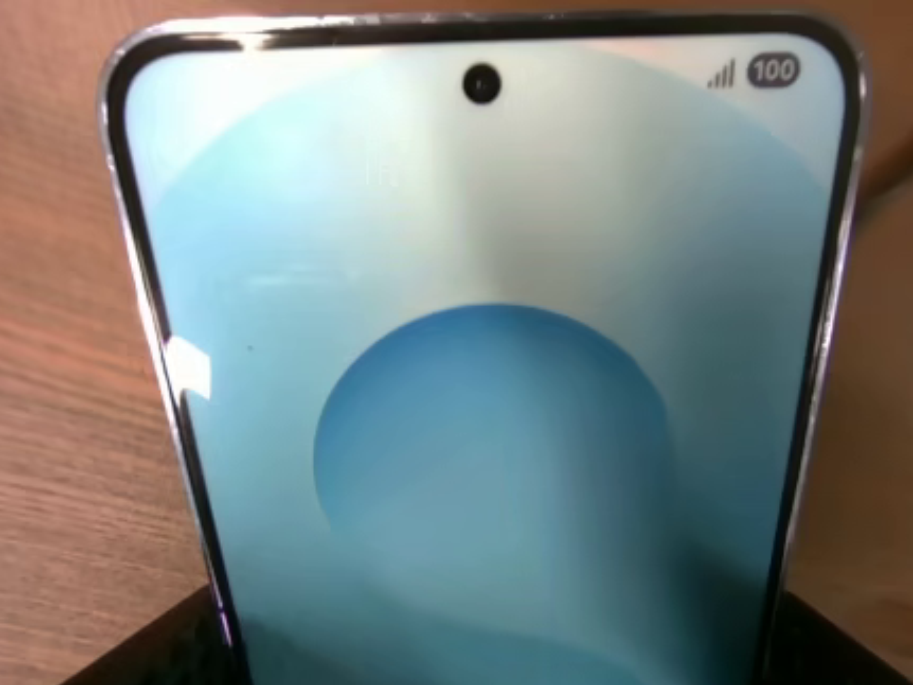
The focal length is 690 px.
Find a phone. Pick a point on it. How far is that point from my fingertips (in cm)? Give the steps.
Where the fingertips would meet: at (494, 626), depth ≈ 9.5 cm
Phone: at (488, 219), depth ≈ 7.0 cm
Ahead = object depth − fingertip depth = 7.0 − 9.5 = -2.5 cm
Right of the fingertips ≈ 0.0 cm
Down from the fingertips ≈ -5.0 cm
Distance = √(ahead² + right² + down²) = √((-2.5)² + 0.0² + (-5.0)²) = 5.6 cm
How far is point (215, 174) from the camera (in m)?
0.069
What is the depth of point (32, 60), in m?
0.127
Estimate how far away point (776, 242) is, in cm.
7.1
